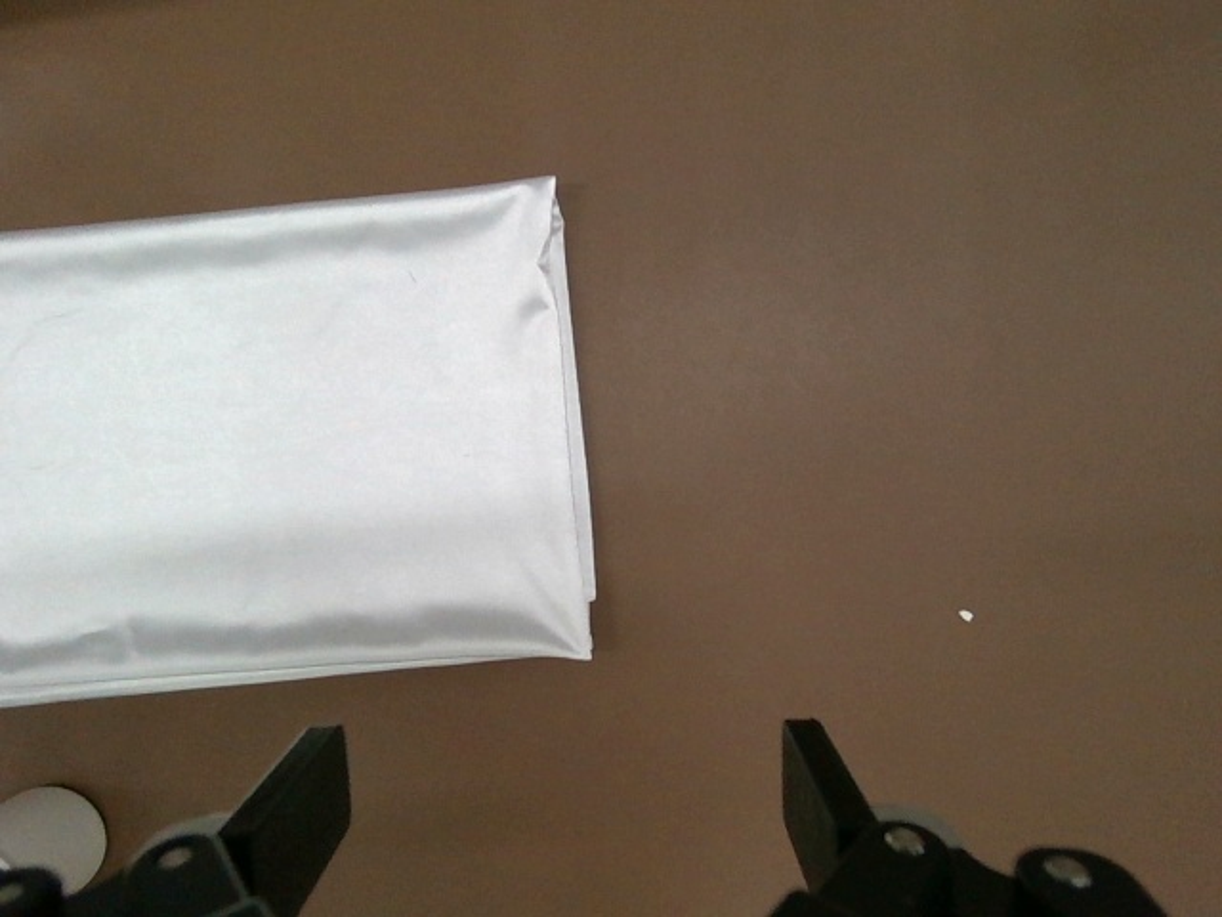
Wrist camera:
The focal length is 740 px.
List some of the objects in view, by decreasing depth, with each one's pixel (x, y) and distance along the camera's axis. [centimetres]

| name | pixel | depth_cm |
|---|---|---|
| folded white cloth | [344, 436] | 54.5 |
| white round object | [58, 830] | 52.9 |

